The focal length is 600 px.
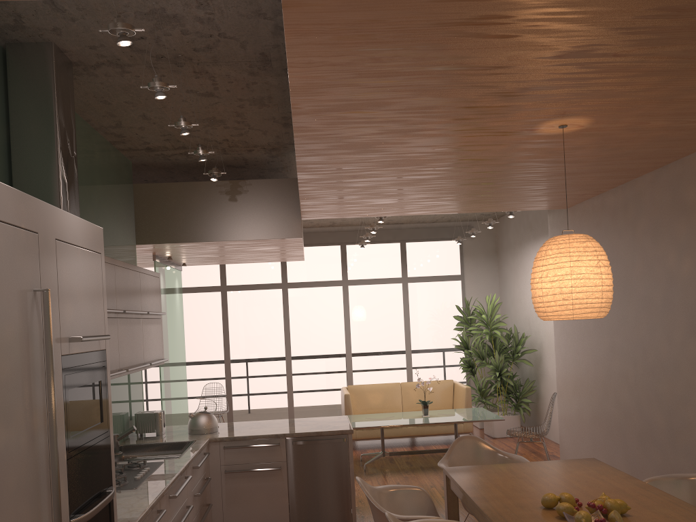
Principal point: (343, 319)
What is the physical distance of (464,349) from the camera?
944cm

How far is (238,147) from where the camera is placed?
5345 mm

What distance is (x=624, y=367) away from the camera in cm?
491

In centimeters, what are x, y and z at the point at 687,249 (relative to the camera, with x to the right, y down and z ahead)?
(231, -47, 403)

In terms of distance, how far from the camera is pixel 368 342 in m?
10.2

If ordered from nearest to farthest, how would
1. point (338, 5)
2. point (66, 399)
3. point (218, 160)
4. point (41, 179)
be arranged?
point (338, 5) < point (66, 399) < point (41, 179) < point (218, 160)

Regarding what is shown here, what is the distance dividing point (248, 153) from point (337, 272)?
474 cm

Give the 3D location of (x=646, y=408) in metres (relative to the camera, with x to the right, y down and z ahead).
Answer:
(2.33, 0.69, 4.62)

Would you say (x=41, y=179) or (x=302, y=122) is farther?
(x=41, y=179)

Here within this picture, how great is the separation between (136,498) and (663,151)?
383 centimetres

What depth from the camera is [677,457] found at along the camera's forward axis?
14.0ft

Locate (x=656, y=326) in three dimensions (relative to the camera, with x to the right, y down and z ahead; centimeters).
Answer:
(231, 5, 444)

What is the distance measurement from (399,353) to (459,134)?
281 inches

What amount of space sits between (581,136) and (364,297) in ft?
22.6

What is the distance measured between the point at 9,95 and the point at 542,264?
2974mm

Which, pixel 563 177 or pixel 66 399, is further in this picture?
pixel 563 177

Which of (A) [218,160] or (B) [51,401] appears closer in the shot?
(B) [51,401]

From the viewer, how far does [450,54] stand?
2244mm

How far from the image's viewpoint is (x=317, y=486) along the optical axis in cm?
500

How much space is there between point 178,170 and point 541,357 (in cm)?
555

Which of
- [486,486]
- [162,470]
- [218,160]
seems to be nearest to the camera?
[486,486]

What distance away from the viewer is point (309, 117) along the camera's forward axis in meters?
2.86

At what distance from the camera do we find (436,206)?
5365 millimetres
